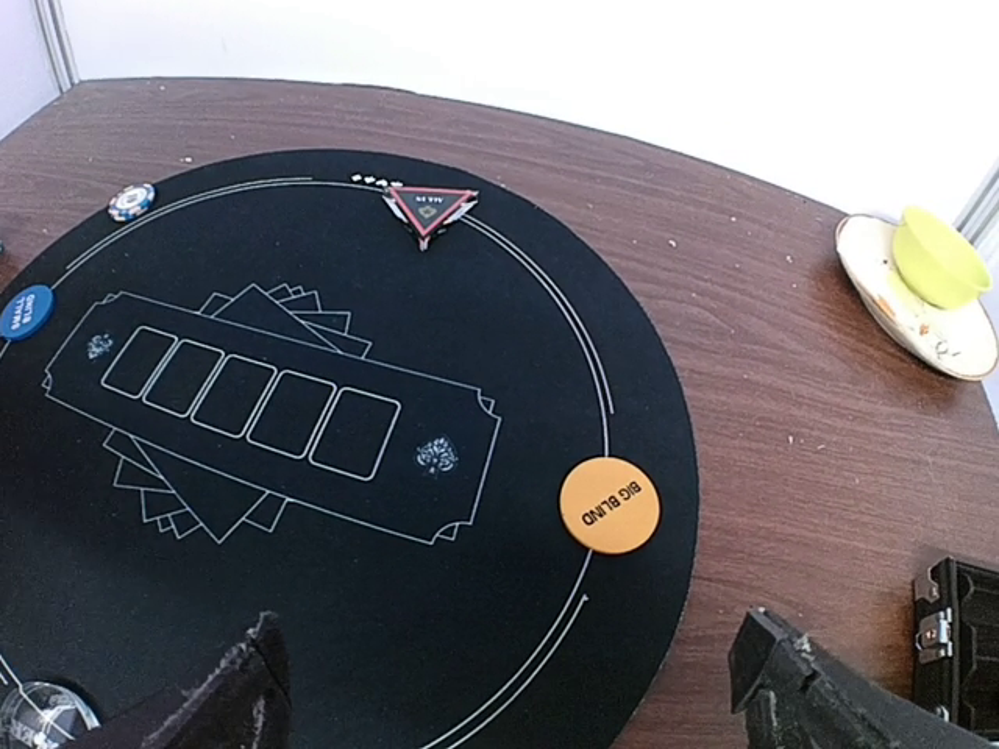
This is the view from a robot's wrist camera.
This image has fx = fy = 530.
> Hey, is the orange disc near (609,498) within 35 cm of your fingertips right now? Return a boolean.
True
